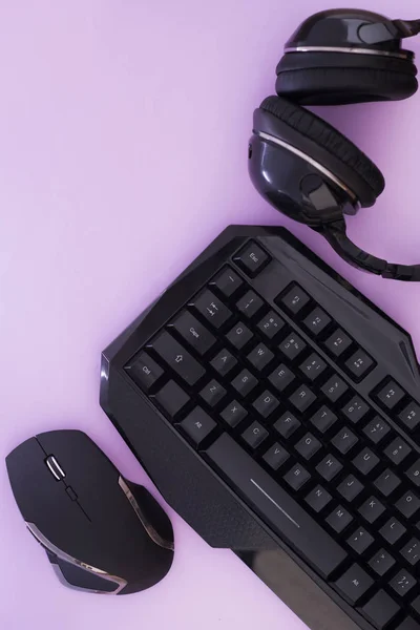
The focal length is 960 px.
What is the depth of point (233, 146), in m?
0.66
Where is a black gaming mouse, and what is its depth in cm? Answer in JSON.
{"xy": [90, 515], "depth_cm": 63.6}
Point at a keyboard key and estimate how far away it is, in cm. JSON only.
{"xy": [276, 506], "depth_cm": 61.1}
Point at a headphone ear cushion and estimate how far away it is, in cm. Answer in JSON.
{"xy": [344, 85], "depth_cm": 58.5}
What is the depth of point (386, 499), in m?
0.61
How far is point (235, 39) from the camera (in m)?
0.65
